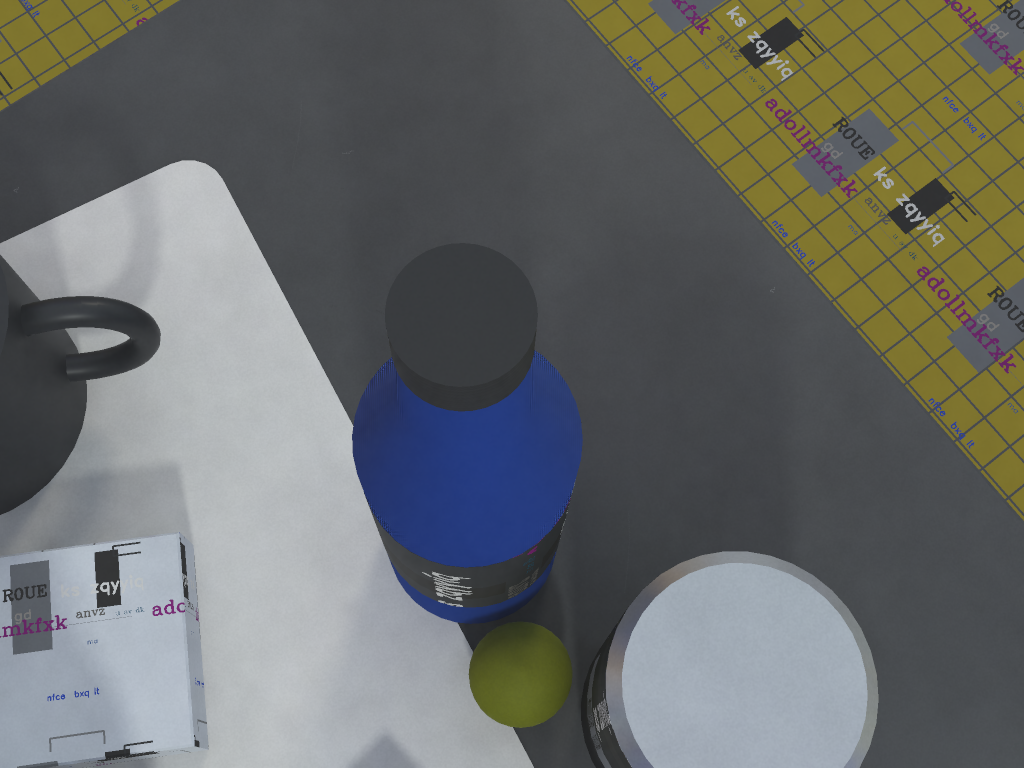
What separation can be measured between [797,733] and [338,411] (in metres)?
0.212

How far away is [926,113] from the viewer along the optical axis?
1554mm

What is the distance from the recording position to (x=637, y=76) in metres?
1.561

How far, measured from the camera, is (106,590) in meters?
0.458

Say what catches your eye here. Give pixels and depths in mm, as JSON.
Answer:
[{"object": "mug", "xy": [54, 377], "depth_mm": 466}, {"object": "bottle", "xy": [467, 437], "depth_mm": 302}]

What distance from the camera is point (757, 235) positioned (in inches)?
20.83

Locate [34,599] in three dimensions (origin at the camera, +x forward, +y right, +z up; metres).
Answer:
(0.457, -0.158, -0.071)

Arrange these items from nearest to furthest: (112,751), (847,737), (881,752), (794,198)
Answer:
(847,737) < (112,751) < (881,752) < (794,198)

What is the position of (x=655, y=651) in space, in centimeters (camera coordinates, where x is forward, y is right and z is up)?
(37.2, 3.9, -7.2)

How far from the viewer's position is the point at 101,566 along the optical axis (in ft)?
1.511

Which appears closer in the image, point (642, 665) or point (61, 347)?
point (642, 665)

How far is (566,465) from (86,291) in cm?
24.7

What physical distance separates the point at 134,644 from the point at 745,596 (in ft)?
0.669

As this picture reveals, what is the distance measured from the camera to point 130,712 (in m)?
0.447

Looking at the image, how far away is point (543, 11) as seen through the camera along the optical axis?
0.557 metres

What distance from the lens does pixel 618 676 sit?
1.218 feet

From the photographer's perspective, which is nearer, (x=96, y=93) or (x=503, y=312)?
(x=503, y=312)

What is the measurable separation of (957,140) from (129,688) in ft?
4.308
